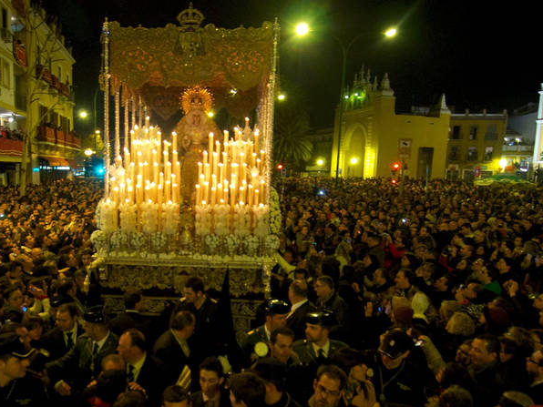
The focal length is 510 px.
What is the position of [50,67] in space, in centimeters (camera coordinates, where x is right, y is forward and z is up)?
(-1650, 3648, 1011)

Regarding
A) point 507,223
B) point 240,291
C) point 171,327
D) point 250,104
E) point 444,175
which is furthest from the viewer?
point 444,175

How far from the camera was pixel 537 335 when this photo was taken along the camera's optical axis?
5.34 meters

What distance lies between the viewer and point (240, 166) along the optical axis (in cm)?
1006

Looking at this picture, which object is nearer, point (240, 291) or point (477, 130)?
point (240, 291)

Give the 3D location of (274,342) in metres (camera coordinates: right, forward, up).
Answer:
(0.02, 4.67, -1.30)

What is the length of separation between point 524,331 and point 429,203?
16384 millimetres

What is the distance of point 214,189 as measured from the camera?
969cm

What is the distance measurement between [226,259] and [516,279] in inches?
187

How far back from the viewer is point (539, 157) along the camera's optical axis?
188 ft

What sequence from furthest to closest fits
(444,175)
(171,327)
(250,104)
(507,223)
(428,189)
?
1. (444,175)
2. (428,189)
3. (507,223)
4. (250,104)
5. (171,327)

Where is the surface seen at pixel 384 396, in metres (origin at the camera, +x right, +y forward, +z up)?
(0.96, 4.44, -1.68)

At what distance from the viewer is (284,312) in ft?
17.7

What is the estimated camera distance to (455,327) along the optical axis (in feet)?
17.5

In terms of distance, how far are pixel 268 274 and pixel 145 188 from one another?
293 centimetres

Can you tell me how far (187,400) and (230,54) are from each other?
7968 millimetres

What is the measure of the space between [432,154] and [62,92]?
144ft

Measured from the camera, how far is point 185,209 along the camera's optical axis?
35.9 ft

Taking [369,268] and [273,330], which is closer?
[273,330]

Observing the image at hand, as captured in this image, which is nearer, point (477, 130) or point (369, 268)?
point (369, 268)

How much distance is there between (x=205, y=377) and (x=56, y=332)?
76.7 inches

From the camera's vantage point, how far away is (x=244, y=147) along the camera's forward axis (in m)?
10.7

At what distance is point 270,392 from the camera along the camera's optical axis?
3373mm
